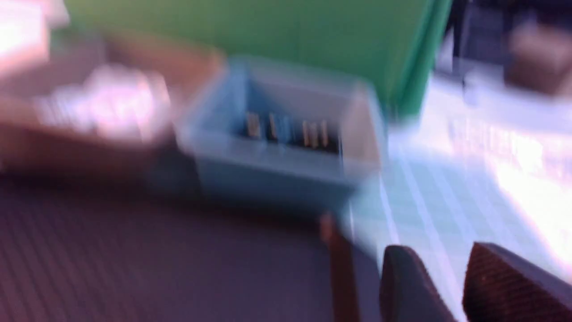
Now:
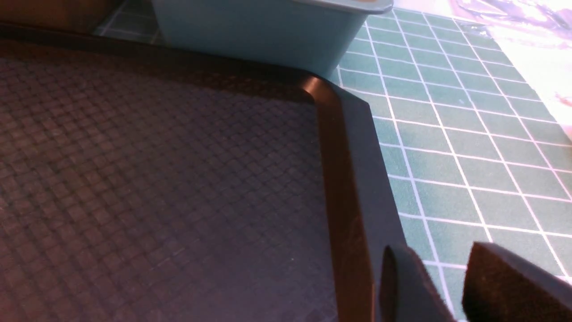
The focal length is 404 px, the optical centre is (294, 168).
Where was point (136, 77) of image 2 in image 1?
[173, 213]
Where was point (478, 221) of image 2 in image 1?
out of view
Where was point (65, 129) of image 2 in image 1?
[110, 267]
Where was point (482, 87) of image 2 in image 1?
[482, 216]
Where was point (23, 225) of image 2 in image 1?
out of view
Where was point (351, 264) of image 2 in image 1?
out of view
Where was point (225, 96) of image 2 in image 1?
[247, 230]
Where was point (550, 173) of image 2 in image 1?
hidden
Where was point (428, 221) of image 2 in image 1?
out of view
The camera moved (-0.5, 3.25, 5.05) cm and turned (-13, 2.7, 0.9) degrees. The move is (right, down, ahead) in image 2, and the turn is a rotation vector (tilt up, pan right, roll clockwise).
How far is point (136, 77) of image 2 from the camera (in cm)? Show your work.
Same point in image 1: (173, 213)
Lens distortion: small
With the camera's turn undone = (173, 213) rotated by (13, -2.7, -0.9) degrees = (152, 123)
Shift in y = 123 - 77 = 46 px
Pixels from centre = 123 - 168 = -45 px
Depth = (focal length × move down - pixels from centre × move ahead) / shift = (404 × 3.25 - (-45) × 5.05) / 46 = (1313 - (-227.25)) / 46 = 1540.25 / 46 = 33.5 cm
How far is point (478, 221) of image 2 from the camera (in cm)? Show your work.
Same point in image 1: out of view, so can't triangulate
Depth by eye ≈ 30.4 cm
